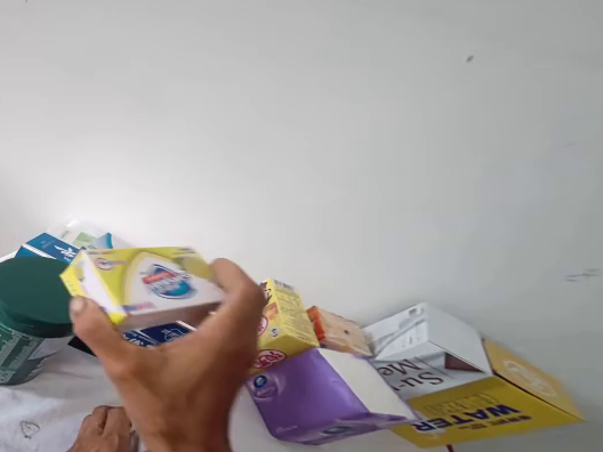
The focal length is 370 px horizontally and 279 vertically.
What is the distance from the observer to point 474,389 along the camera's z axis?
2.035 feet

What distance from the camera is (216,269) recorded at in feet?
0.886

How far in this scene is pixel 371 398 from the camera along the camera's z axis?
467mm

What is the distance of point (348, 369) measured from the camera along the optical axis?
49.5 centimetres

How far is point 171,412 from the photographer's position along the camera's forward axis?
179 millimetres

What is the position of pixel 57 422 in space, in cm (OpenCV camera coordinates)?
(-18.2, 24.3, 27.8)

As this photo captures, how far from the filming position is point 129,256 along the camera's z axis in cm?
22.3

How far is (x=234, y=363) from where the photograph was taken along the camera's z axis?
212 mm

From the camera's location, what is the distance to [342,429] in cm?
48.1

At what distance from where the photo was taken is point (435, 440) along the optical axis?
2.187ft

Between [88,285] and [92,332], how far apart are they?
0.040 metres

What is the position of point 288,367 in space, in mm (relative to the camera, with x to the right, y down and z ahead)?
(7, 223, 512)

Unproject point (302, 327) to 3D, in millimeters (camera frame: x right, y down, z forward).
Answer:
(17, 161, 536)
